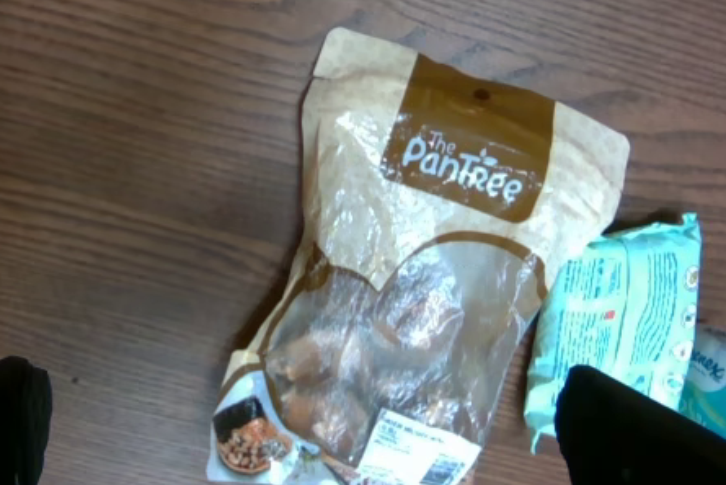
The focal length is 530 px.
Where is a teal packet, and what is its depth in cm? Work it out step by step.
Location: (619, 309)
Edge pixels: (539, 325), (692, 340)
Apparent size = √((692 − 539)² + (340 − 325)²) = 154 px
Actual size ≈ 7.6 cm
Depth = focal length × actual size / apparent size = 530 × 7.6 / 154 = 26.2 cm
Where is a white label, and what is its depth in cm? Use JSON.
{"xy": [416, 456], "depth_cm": 24.8}
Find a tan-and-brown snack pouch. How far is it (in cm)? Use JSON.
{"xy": [464, 175], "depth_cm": 23.2}
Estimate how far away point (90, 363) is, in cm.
27.3
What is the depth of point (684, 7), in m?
0.260
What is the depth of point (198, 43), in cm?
25.2
